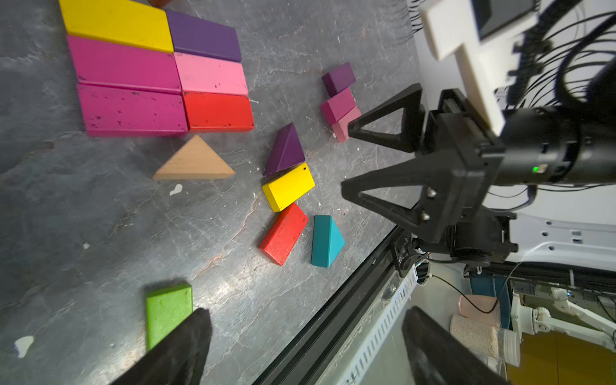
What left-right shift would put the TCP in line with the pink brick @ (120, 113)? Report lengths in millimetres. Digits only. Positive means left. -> 128
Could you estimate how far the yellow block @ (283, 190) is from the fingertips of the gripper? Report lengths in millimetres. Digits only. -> 150
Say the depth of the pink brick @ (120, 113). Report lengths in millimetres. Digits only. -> 148
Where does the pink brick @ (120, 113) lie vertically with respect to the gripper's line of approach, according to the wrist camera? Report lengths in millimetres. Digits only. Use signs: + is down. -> -68
